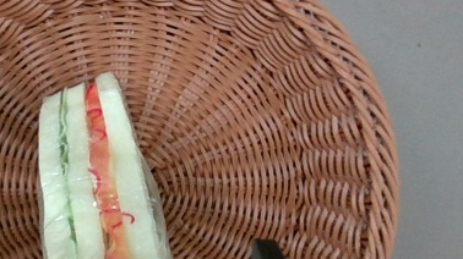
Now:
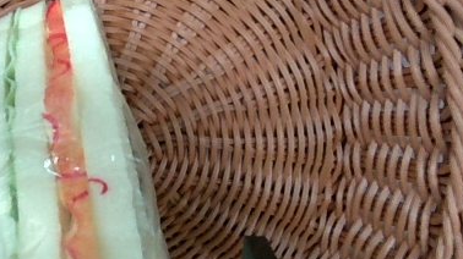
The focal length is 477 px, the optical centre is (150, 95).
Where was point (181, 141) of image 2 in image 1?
[184, 181]
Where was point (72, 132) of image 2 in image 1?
[110, 182]
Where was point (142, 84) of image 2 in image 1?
[155, 141]
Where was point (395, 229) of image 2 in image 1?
[339, 242]
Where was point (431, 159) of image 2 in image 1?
[360, 192]
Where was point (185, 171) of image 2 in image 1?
[187, 203]
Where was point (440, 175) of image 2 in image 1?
[366, 203]
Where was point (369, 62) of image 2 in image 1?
[317, 122]
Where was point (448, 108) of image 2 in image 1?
[367, 157]
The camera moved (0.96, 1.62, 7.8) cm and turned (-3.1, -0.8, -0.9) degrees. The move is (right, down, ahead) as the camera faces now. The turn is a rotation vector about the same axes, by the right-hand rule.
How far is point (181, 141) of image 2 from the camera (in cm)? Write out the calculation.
In image 1: (184, 181)
Lens distortion: small
Corrected for the turn = (184, 181) rotated by (3.1, 0.8, 0.9) degrees = (189, 155)
Shift in y = 155 - 141 = 14 px
Pixels from centre = 155 - 95 = 60 px
Depth = (focal length * move down - pixels from centre * move ahead) / shift = (477 * 1.62 - 60 * 7.8) / 14 = (772.74 - 468) / 14 = 304.74 / 14 = 21.8 cm
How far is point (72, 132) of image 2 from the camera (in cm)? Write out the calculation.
In image 1: (110, 182)
Lens distortion: small
Corrected for the turn = (110, 182) rotated by (3.1, 0.8, 0.9) degrees = (116, 155)
Shift in x = 116 - 72 = 44 px
Pixels from centre = 116 - 150 = -34 px
Depth = (focal length * move right - pixels from centre * move ahead) / shift = (477 * 0.96 - (-34) * 7.8) / 44 = (457.92 - (-265.2)) / 44 = 723.12 / 44 = 16.4 cm
